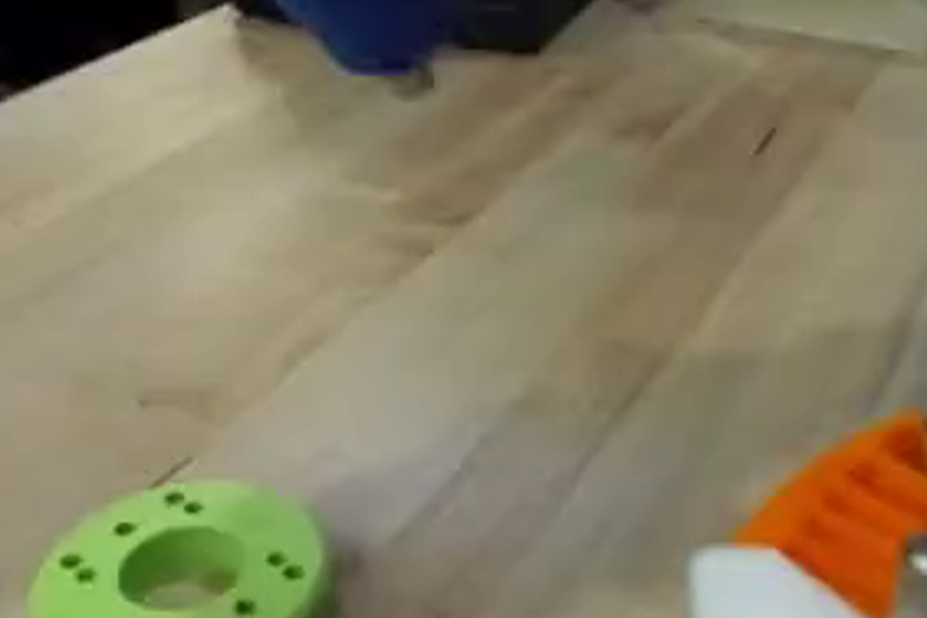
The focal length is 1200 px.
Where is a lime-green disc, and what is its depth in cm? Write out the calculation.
Location: (179, 586)
Endpoints: (31, 599), (330, 599)
Apparent span = 330 - 31 = 299 px
Real span: about 8.7 cm
Depth = focal length * real span / apparent span = 1200 * 8.7 / 299 = 34.9 cm
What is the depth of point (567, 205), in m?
0.626
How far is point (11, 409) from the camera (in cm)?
46.5
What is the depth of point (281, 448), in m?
0.452
